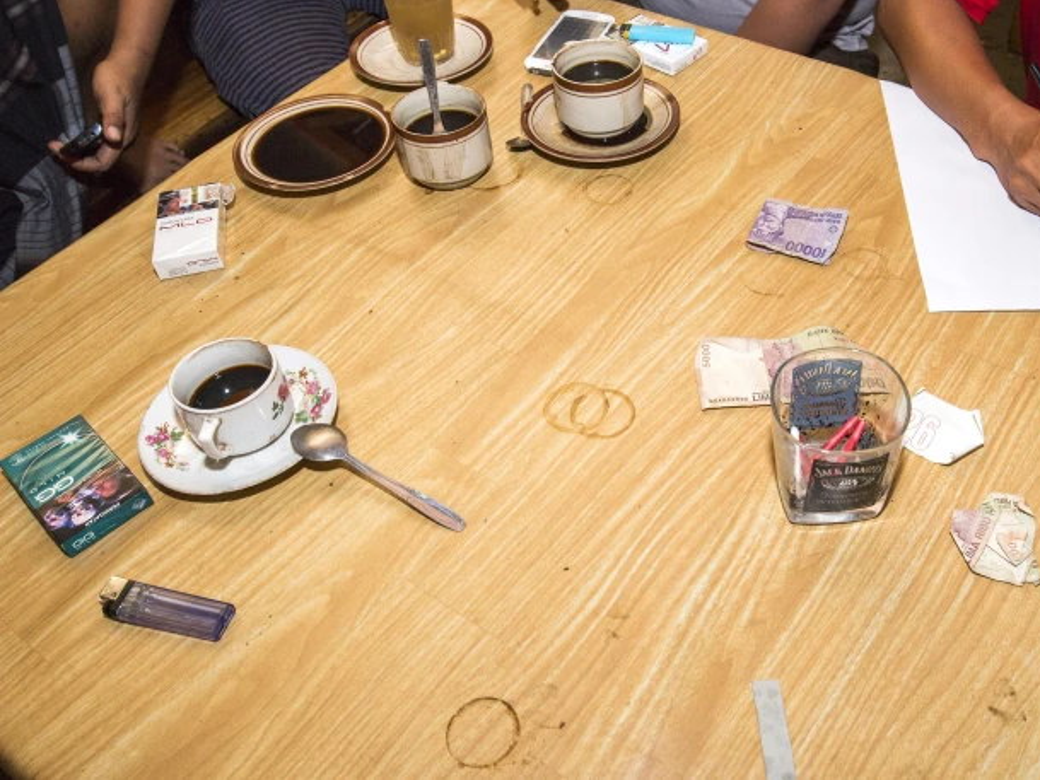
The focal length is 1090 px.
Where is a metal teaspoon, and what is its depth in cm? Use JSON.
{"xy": [340, 451], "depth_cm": 66.5}
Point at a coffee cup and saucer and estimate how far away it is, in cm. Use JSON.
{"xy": [233, 415], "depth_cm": 64.3}
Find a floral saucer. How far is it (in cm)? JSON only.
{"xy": [238, 470], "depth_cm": 66.0}
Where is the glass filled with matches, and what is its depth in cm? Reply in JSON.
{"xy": [837, 434], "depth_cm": 65.9}
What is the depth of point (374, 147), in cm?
89.0
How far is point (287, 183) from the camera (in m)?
0.856
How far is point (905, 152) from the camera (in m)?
0.881
